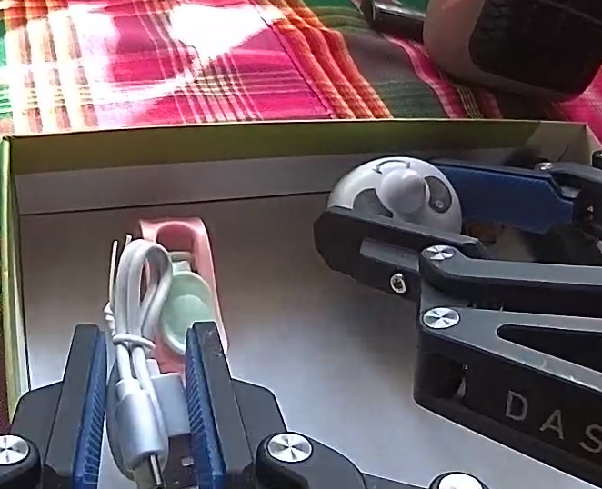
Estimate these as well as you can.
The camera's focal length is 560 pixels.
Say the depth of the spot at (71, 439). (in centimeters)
7.8 cm
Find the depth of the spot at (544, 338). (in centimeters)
9.3 cm
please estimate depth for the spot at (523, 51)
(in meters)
0.258 m
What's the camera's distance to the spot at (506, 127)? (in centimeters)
21.3 cm
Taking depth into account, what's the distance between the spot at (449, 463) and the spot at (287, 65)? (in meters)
0.175 m
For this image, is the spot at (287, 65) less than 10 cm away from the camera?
no
